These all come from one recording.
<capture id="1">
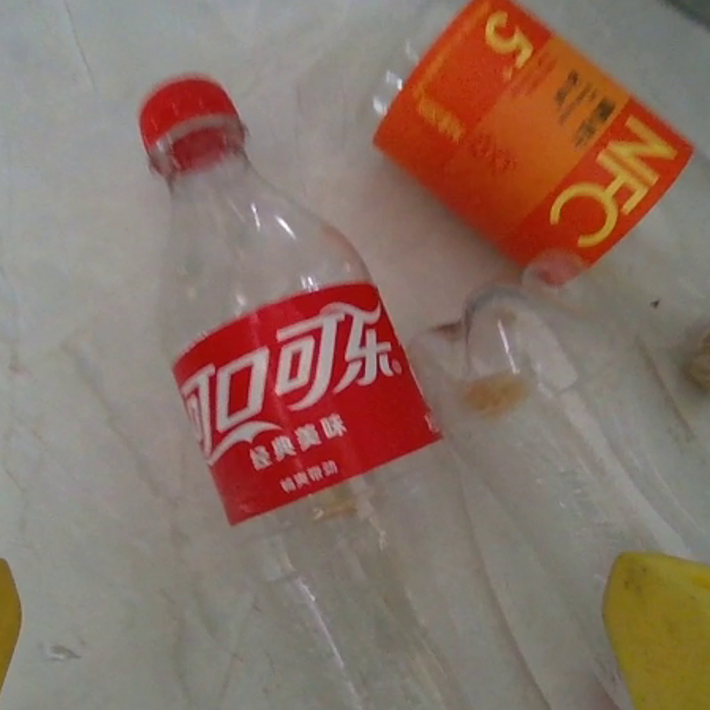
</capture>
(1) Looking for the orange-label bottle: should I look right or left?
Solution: right
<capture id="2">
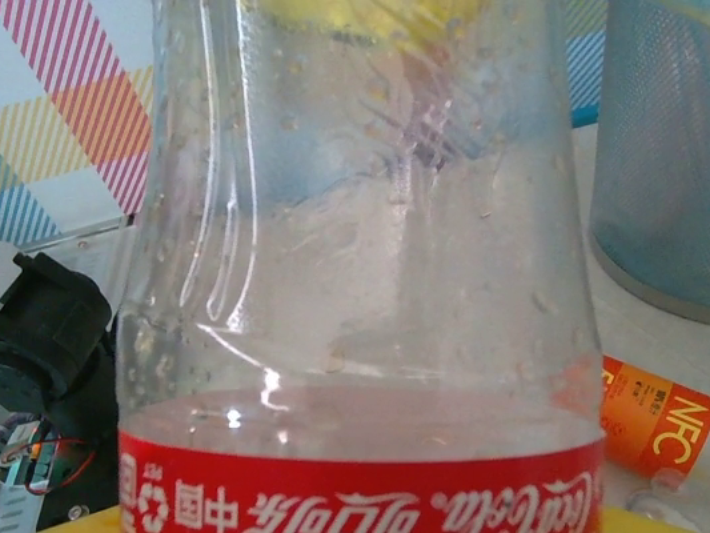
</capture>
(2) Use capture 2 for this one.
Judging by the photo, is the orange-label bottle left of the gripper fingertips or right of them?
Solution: right
